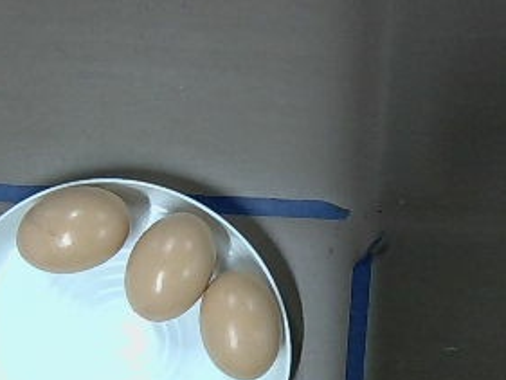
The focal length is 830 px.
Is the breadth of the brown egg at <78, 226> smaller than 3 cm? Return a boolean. false
